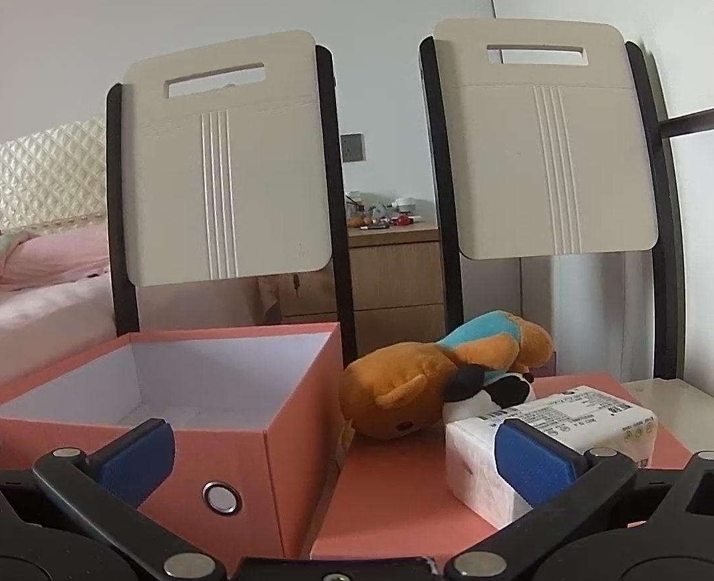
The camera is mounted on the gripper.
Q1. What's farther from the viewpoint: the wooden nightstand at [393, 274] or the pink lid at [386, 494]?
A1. In this photo, of the wooden nightstand at [393, 274] and the pink lid at [386, 494], the more distant one is the wooden nightstand.

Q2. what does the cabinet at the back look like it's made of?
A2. It looks like wood or a wood-effect board.

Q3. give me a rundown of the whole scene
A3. An open salmon-pink box with a pale interior sits on the left, and next to it an orange plush in a blue top, a black-and-white item and a white plastic-wrapped pack rest on a flat salmon surface. Two cream chair backs with black frames stand behind them. Further back there's a bed with pink bedding and a wooden cabinet with small items on top.

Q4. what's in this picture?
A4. A bedroom seen past two black gripper fingers with blue pads, with an open salmon box, soft toys and a white pack in front of two cream chairs.

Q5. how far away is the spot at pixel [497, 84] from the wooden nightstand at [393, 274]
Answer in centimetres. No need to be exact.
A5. The wooden nightstand at [393, 274] and the spot at pixel [497, 84] are 55 centimeters apart.

